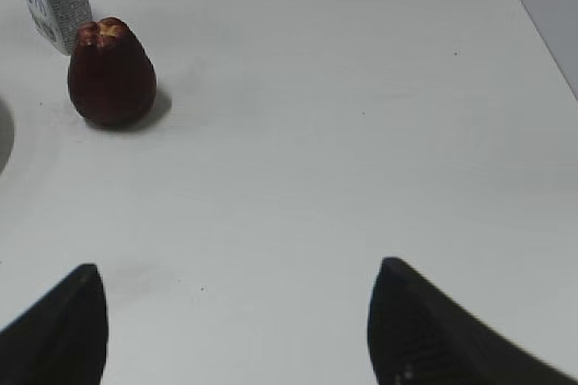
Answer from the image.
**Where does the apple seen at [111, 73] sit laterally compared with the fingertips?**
Left by 3.9 inches.

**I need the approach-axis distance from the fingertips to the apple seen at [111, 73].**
13.4 inches.

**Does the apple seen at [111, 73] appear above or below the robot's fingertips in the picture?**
Above.

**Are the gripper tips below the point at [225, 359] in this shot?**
No.

